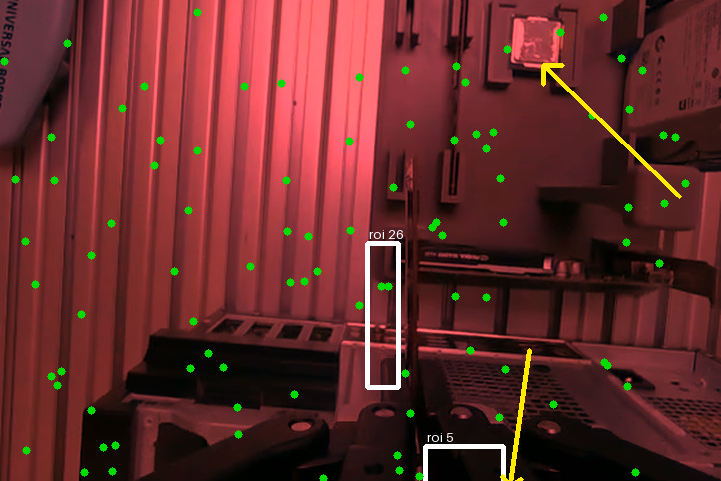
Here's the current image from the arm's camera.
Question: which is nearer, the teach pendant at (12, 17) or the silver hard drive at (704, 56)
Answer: the silver hard drive

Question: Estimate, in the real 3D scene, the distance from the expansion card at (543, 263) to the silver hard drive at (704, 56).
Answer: 5.5 inches

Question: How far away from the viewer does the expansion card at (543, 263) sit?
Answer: 11.5 inches

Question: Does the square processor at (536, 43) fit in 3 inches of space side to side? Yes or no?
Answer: yes

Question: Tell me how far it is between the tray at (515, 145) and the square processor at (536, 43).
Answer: 2.7 inches

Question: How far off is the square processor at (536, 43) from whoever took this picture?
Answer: 13.5 inches

